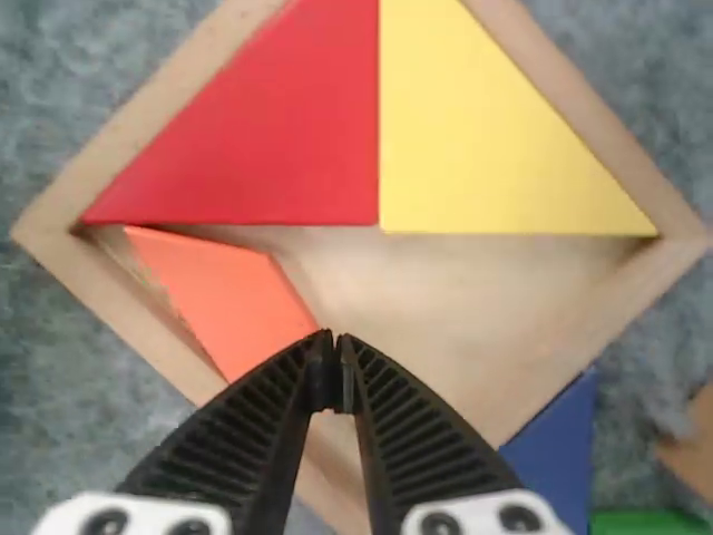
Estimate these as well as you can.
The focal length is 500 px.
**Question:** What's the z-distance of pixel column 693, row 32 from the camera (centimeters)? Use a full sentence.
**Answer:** Relative to the camera, pixel column 693, row 32 sits at a depth of 12.4 cm.

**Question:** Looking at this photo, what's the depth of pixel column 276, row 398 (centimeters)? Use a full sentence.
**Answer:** Pixel column 276, row 398 appears at a camera distance of 10.2 cm.

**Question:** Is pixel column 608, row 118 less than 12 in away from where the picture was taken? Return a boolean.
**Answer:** true

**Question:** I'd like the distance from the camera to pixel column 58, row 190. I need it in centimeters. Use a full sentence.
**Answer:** The camera sees pixel column 58, row 190 at a depth of 12.0 cm.

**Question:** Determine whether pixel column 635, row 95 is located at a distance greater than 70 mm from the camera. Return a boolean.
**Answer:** true

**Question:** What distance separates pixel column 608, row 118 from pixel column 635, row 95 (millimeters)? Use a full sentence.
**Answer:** The distance from pixel column 608, row 118 to pixel column 635, row 95 is 10 mm.

